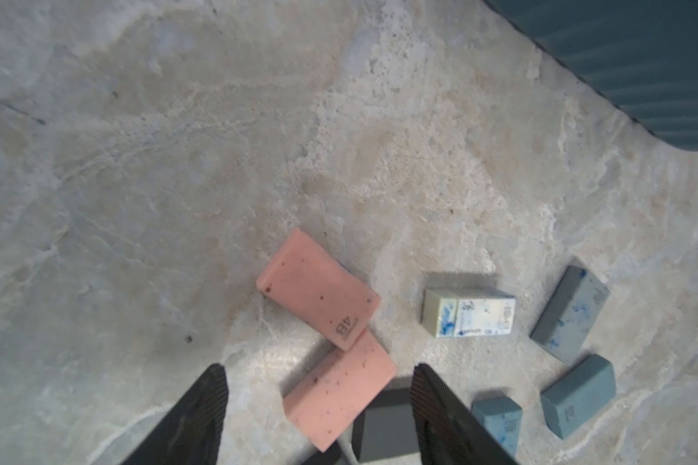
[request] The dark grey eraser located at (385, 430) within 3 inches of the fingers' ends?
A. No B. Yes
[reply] B.
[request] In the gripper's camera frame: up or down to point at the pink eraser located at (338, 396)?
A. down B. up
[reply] A.
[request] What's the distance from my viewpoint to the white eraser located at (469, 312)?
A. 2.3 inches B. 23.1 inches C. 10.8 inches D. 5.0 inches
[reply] D.
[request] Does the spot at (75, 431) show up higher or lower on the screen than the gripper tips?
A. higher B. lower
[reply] B.
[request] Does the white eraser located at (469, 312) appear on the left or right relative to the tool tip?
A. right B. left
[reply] A.
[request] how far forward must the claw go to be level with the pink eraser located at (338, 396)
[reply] 0.4 inches
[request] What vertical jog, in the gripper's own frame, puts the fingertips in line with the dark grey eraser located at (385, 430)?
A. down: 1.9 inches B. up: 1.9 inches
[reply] A.
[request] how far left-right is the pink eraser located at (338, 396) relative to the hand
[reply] Right: 0.3 inches
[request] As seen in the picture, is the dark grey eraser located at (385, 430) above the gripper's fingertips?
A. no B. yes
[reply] A.
